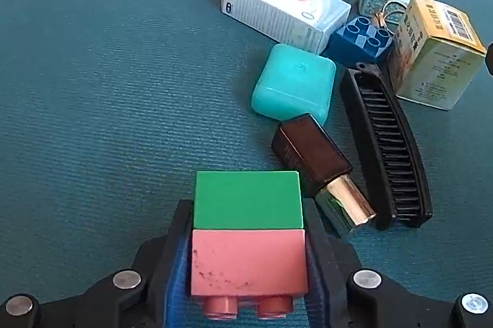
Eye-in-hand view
Question: Grasp planning: width of the blue brick @ column 362, row 42 (cm)?
Answer: Roughly 3.5 centimeters.

Question: For this image, determine the depth of the blue brick @ column 362, row 42. (in cm)
Answer: Roughly 21.7 centimeters.

Question: Camera-to-green brick @ column 249, row 199 range (cm)?
Answer: It's roughly 10.3 centimeters from the lens.

Question: Depth reading at the green tablecloth @ column 41, row 77 (cm)?
Answer: Looks like 18.7 centimeters.

